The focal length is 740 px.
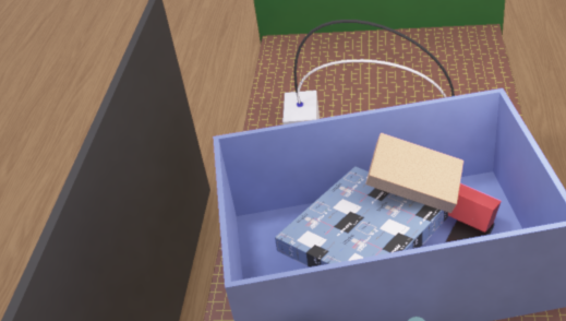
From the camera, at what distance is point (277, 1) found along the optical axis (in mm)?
2136

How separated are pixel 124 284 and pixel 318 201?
598mm

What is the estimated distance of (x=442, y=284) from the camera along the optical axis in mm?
1256

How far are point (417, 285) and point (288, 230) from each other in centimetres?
28.4

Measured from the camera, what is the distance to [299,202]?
1.629m

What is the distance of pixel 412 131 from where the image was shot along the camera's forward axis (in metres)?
1.541

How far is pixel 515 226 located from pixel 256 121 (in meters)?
0.708

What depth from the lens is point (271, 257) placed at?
1.527 metres

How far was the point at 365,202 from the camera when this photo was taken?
1.455m

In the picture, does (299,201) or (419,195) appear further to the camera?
(299,201)

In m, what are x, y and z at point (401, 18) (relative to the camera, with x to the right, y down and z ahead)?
(0.342, -0.410, 2.131)

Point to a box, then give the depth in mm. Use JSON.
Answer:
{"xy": [416, 173], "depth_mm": 1418}

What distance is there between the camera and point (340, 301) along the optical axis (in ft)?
4.108

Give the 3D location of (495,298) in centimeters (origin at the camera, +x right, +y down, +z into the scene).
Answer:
(37.8, 24.6, 130.0)

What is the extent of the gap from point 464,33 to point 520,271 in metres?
1.009

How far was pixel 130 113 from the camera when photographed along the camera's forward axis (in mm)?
1888
